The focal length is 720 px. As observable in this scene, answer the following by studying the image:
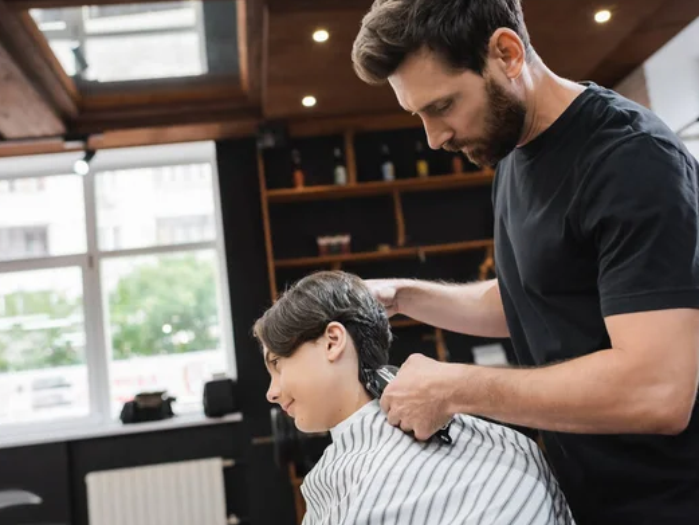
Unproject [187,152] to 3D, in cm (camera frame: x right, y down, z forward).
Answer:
(-133, -90, 588)

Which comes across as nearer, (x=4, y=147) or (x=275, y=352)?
(x=275, y=352)

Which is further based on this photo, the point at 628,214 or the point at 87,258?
the point at 87,258

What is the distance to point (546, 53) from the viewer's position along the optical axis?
4.46m

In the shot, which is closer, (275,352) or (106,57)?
(275,352)

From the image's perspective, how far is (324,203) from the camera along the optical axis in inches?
223

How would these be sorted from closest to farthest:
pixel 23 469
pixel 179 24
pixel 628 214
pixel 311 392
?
pixel 628 214
pixel 311 392
pixel 179 24
pixel 23 469

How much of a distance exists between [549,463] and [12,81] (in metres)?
3.83

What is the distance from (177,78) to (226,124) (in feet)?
1.62

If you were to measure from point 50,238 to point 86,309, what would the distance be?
0.66m

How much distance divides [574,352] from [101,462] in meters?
4.79

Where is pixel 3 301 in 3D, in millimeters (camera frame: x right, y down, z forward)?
(-2778, 312, 5739)

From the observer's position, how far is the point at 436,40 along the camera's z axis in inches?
41.5

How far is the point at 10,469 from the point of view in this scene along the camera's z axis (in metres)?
5.05

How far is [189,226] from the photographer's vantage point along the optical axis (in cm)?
595

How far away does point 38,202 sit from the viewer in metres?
5.85

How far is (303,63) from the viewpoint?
4234mm

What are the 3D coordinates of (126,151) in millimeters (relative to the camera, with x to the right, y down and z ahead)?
(-1786, -893, 5748)

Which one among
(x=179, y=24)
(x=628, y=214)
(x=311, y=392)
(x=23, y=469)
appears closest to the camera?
(x=628, y=214)

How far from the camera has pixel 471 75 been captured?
1069mm

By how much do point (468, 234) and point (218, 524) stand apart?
9.49ft

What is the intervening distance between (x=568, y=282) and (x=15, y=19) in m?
3.40

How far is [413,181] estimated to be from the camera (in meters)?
5.37
